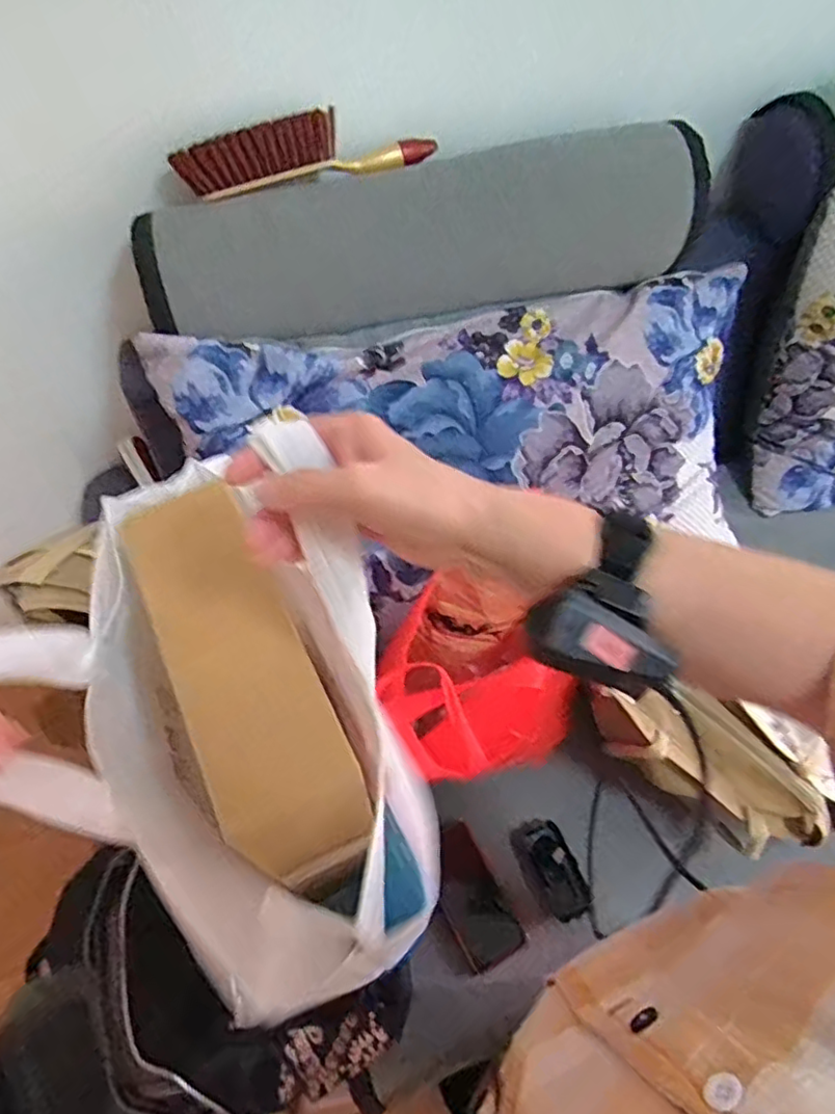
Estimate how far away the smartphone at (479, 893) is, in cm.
80.1
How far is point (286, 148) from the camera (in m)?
0.766
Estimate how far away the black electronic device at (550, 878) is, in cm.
80.9
